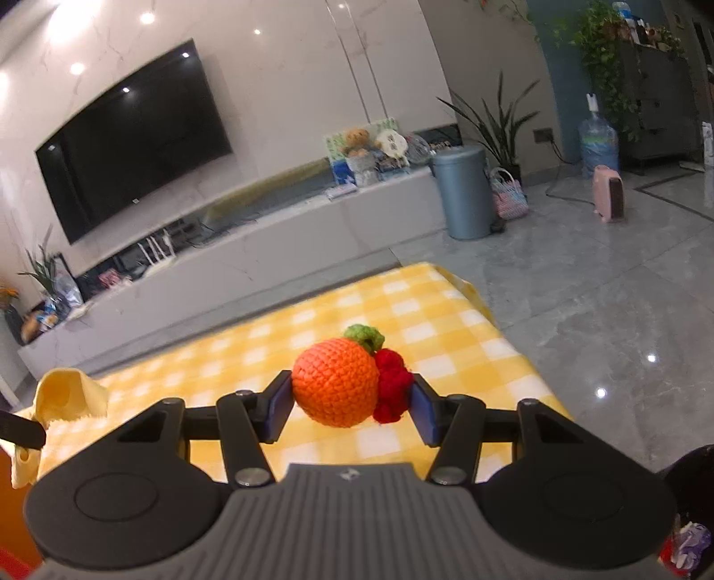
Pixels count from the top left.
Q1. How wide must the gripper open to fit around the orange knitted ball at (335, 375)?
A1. around 30 mm

